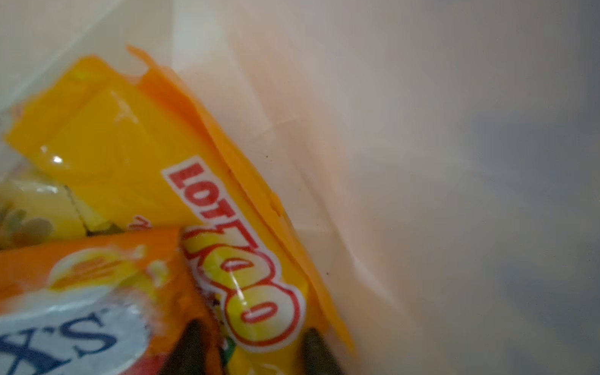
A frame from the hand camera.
Let me know the depth of the surface at [300, 365]. -> Roughly 76mm from the viewpoint.
In this picture, how far from the camera is the surface at [196, 190]? -> 76mm, roughly.
Distance of the surface at [38, 338] from the lens? -> I'd estimate 59mm.
What's the camera's distance to the surface at [88, 118]? -> Looks like 68mm.
Work out how far the surface at [251, 344] is from the camera's viewpoint. -> It's roughly 73mm from the lens.
Length of the straight line joining the surface at [88, 118] and the surface at [79, 273]? -> Around 43mm.
